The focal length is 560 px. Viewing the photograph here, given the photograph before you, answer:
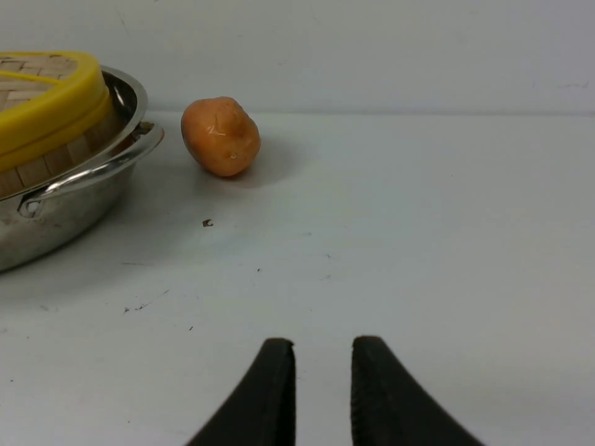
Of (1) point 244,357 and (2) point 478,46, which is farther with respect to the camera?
(2) point 478,46

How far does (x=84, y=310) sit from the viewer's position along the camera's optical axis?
1.181ft

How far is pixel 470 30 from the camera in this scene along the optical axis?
0.512m

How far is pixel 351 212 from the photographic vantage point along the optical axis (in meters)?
0.431

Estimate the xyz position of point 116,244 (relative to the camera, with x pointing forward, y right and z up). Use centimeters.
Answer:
(41.5, -13.3, -1.6)

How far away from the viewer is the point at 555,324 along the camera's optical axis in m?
0.324

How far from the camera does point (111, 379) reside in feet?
1.023

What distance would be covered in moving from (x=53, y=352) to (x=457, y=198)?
0.993 feet

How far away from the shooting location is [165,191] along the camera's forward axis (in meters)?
0.475

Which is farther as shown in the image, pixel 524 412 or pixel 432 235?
pixel 432 235

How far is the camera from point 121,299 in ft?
1.200

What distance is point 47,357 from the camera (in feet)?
1.078

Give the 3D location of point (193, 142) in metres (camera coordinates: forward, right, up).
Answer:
(0.460, -0.085, 0.066)

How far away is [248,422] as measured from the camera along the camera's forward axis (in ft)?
0.267

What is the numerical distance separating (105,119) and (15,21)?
0.859ft

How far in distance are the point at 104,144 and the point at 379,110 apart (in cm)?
28.4

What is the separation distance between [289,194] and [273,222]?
1.57 inches

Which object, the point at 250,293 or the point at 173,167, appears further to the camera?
the point at 173,167

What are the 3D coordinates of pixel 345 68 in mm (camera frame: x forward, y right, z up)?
(553, 47, 151)

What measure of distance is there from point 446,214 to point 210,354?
0.679ft

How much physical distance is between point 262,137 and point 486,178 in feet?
0.698

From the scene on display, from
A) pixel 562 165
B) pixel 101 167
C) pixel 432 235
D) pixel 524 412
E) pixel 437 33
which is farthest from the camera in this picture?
pixel 437 33

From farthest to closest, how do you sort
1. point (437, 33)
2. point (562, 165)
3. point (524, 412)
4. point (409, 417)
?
point (437, 33), point (562, 165), point (524, 412), point (409, 417)
